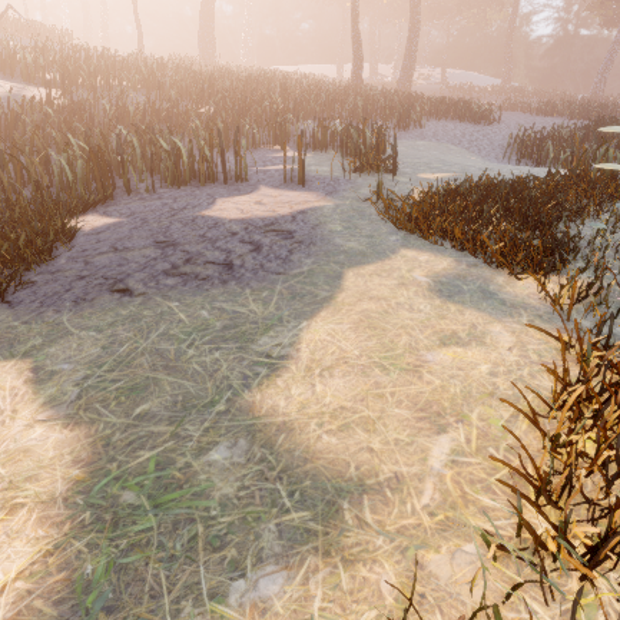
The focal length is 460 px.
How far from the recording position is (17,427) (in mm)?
3270

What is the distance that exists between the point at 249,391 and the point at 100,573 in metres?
1.46

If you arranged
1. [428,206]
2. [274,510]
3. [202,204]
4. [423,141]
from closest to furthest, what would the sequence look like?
[274,510] < [428,206] < [202,204] < [423,141]

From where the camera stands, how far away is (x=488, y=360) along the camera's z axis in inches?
154

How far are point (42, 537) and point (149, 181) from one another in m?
9.31

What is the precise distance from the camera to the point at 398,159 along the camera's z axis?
1374cm

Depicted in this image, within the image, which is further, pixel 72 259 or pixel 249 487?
pixel 72 259

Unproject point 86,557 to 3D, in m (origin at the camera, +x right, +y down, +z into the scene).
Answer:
(-1.08, 1.19, 2.42)

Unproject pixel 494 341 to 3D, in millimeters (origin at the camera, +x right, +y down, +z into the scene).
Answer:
(1728, 282, 4196)

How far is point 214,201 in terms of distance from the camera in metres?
8.86

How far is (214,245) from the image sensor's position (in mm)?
6527

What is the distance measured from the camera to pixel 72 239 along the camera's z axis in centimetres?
659

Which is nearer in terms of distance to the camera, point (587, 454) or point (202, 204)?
point (587, 454)

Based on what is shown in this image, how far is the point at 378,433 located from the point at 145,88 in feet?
73.6

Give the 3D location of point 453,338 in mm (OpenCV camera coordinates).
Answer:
(1346, 255, 4232)

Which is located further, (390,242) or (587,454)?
(390,242)

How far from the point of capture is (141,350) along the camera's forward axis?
4.10 meters

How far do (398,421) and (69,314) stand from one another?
11.2ft

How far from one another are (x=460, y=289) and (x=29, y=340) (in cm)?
436

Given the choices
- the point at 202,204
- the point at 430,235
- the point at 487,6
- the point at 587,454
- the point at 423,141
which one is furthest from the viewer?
the point at 487,6

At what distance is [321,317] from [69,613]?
2957 mm

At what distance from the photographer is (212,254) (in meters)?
6.21

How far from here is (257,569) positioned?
2.33m
